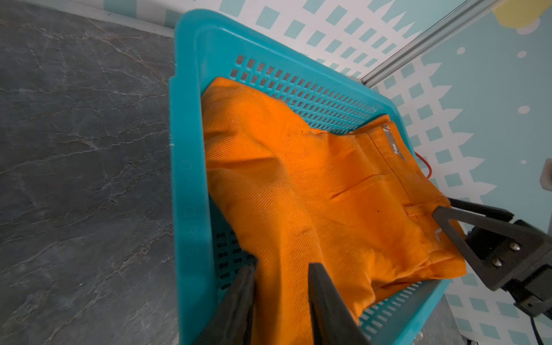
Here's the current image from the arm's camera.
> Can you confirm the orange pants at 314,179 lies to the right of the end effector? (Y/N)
Y
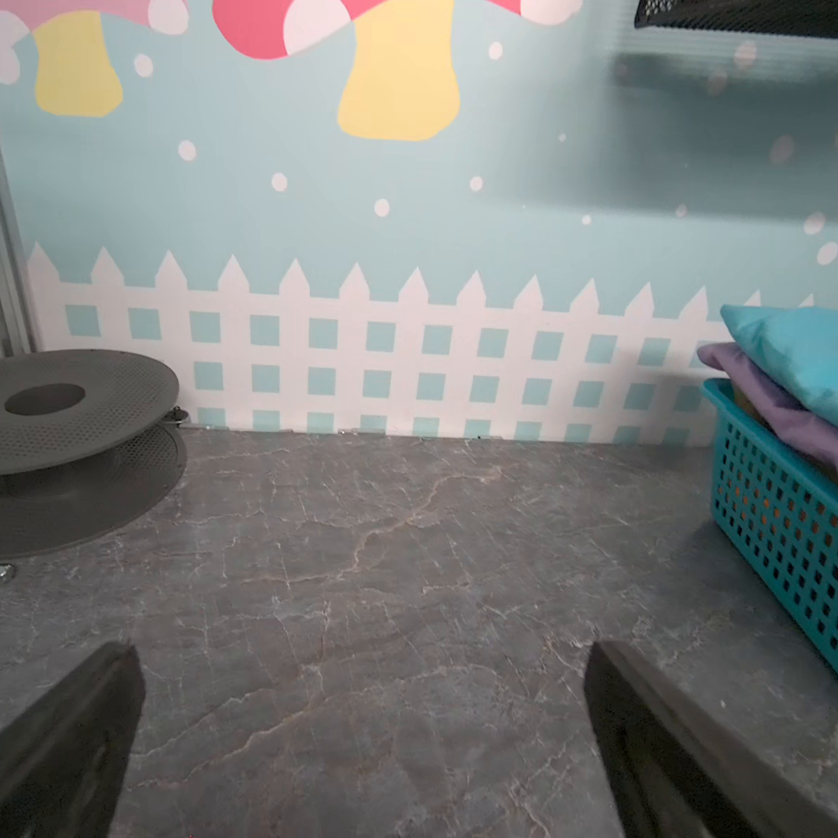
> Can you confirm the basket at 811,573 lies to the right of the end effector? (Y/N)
Y
